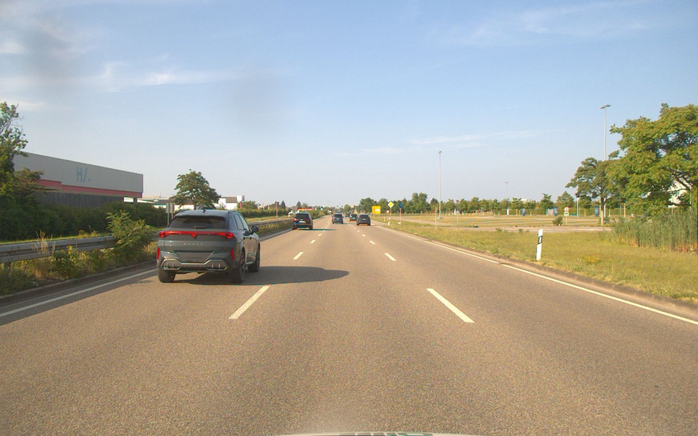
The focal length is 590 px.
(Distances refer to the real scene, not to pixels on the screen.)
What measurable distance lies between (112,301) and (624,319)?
8.52 metres

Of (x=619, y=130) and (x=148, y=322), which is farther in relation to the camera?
(x=619, y=130)

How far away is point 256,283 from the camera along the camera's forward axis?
515 inches

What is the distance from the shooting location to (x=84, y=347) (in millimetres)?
6707

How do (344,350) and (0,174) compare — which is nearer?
(344,350)

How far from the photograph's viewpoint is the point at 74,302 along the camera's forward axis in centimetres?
1004

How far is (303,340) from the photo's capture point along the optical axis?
719 centimetres

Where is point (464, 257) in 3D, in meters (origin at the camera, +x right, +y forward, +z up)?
(4.24, 22.63, -1.56)

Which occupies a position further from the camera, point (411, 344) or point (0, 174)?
point (0, 174)

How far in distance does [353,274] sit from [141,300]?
5987 millimetres

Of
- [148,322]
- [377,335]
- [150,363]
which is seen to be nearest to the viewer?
[150,363]

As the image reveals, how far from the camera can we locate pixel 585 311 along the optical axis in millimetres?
9906

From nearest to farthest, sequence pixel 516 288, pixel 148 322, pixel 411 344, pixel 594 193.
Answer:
pixel 411 344
pixel 148 322
pixel 516 288
pixel 594 193

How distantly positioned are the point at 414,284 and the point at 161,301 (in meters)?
5.58

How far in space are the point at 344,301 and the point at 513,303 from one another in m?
3.06

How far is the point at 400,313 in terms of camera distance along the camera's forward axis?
9354 millimetres

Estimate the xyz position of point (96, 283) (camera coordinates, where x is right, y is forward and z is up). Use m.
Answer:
(-5.69, 12.94, -1.45)

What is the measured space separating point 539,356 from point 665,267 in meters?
16.1

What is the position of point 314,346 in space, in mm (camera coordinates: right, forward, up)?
(-473, 6923, -1482)

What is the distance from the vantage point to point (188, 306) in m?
9.85

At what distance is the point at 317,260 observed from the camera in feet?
65.5

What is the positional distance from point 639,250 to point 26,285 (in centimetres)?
2594

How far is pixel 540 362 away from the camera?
6.31 metres
